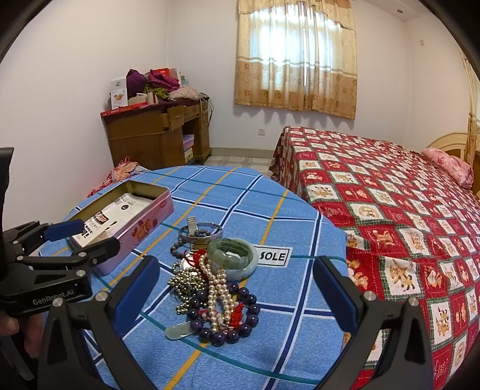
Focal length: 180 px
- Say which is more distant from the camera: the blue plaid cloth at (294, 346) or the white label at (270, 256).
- I'd go with the white label.
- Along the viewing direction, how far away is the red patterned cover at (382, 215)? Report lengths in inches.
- I'd estimate 12.2 in.
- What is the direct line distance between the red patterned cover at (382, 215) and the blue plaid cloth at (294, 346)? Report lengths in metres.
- I'd say 0.345 m.
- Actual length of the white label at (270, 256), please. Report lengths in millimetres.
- Approximately 45 mm.
